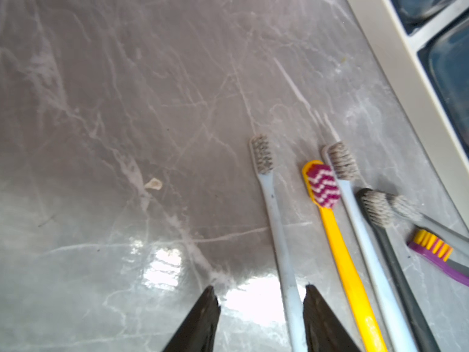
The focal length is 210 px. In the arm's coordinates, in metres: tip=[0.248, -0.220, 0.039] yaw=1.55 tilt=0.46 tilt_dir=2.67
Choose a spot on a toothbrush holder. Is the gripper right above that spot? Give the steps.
Toothbrush holder: pixel (448, 133)
Spot straight below the gripper: (252, 269)
Gap right in the picture: about 0.110 m
Gap up in the picture: about 0.074 m
Picture right, in the arm's axes = (cos(yaw), sin(yaw)) = (cos(1.55), sin(1.55)) = (0.021, 1.000)
Picture up, in the arm's axes = (-sin(yaw), cos(yaw)) = (-1.000, 0.021)
Move = gap right * picture right + gap up * picture up = 0.110 * (0.021, 1.000) + 0.074 * (-1.000, 0.021) = (-0.072, 0.112) m
Target = tip + move = (0.248, -0.220) + (-0.072, 0.112) = (0.176, -0.108) m
Length of the move = sqrt((-0.072)^2 + 0.112^2) = 0.133 m
Lined up (within 0.02 m)? 0.133 >= 0.02, so no
